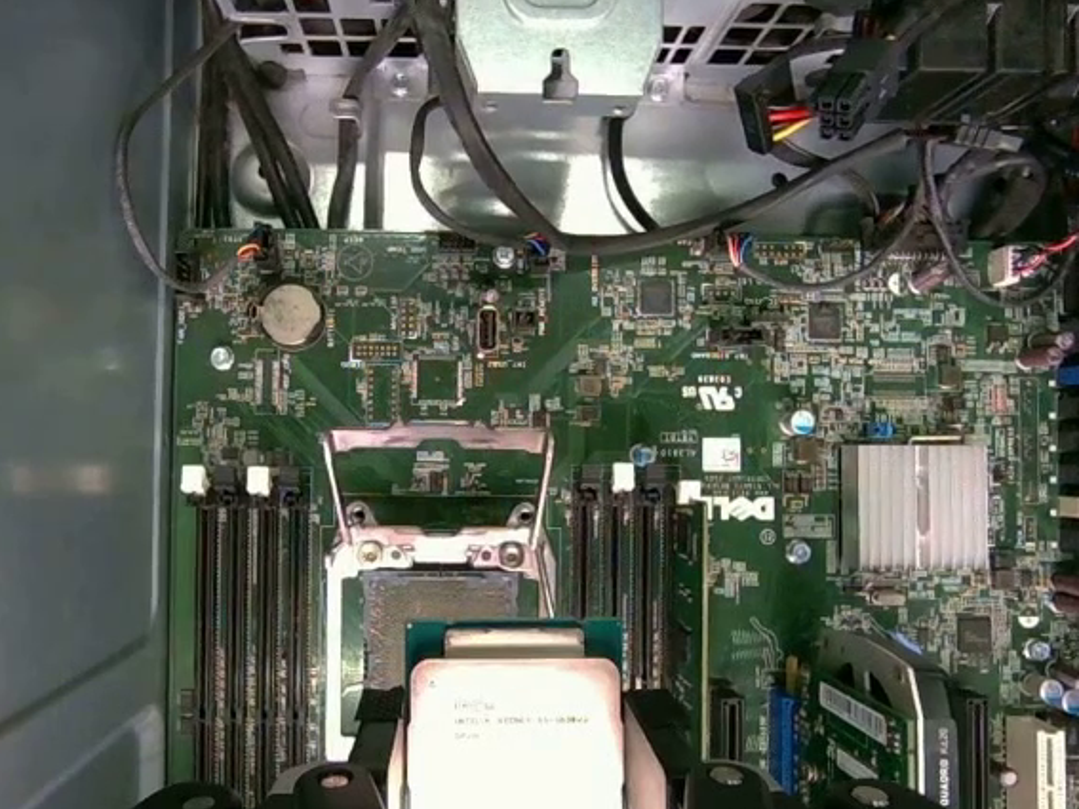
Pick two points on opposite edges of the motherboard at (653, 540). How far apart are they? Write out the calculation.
True span ≈ 29.8 cm
Edge pixels: (174, 510), (1053, 566)
Span in the image = √((1053 - 174)² + (566 - 510)²) = 881 px
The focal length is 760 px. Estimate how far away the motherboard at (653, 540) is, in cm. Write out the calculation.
Distance = focal length × true span / span in the image = 760 × 29.8 / 881 = 25.7 cm
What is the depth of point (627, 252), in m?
0.250
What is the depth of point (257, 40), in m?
0.252
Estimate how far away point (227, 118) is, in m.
0.270
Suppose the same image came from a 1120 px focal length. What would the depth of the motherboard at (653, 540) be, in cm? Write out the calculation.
Distance = focal length × true span / span in the image = 1120 × 29.8 / 881 = 37.9 cm
